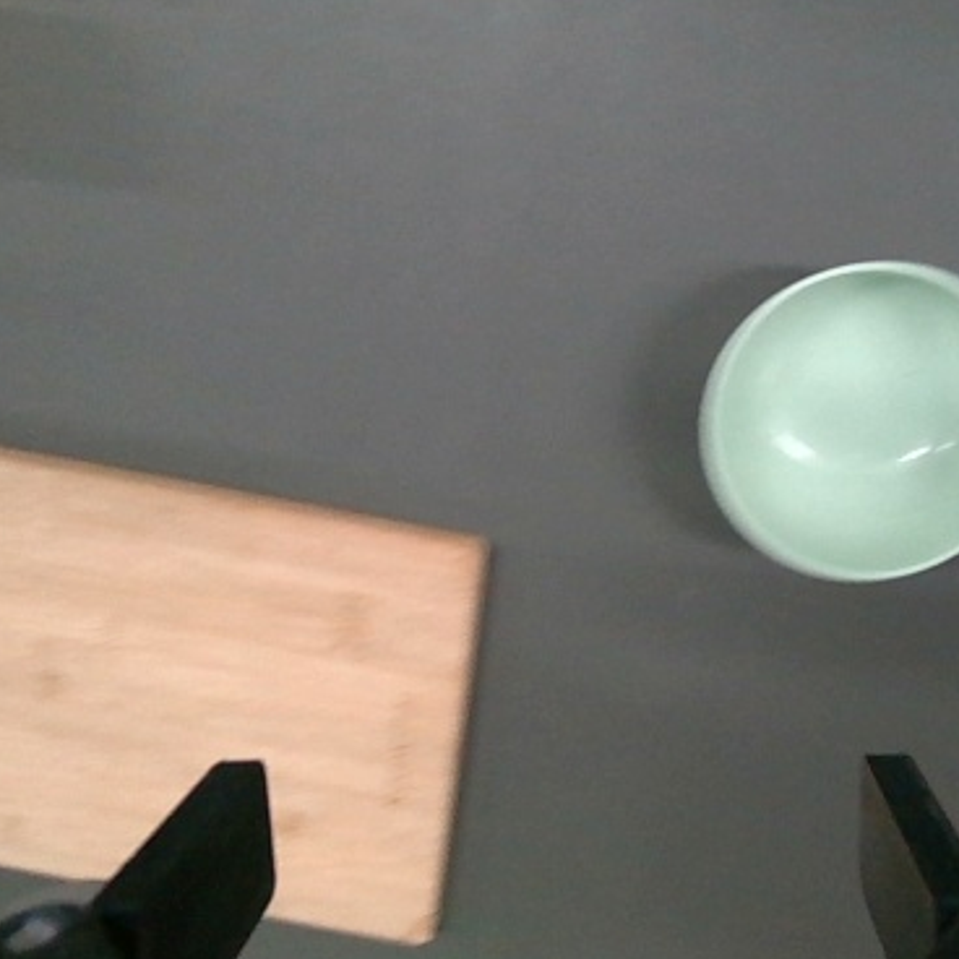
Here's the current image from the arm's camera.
* **axial distance tip to the wooden cutting board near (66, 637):** 338 millimeters
* **the wooden cutting board lateral side vs the fingertips:** left
